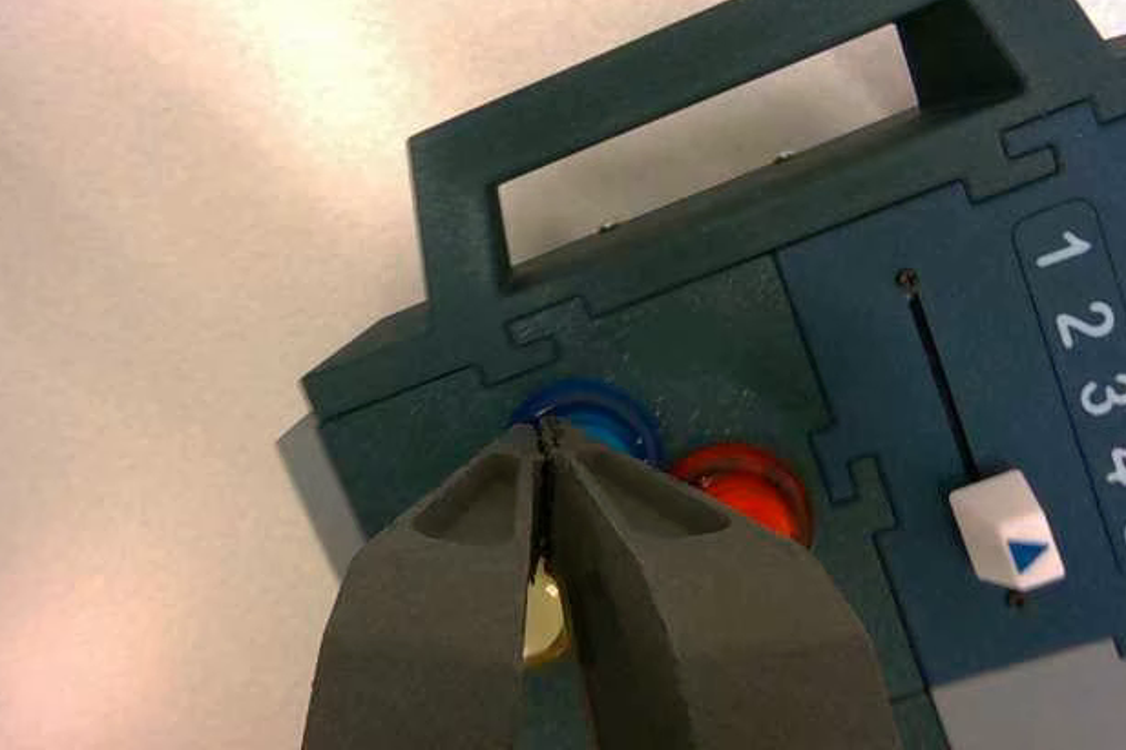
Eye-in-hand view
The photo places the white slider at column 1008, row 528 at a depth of 14.1 centimeters.
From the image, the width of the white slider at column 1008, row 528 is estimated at 1.6 centimeters.
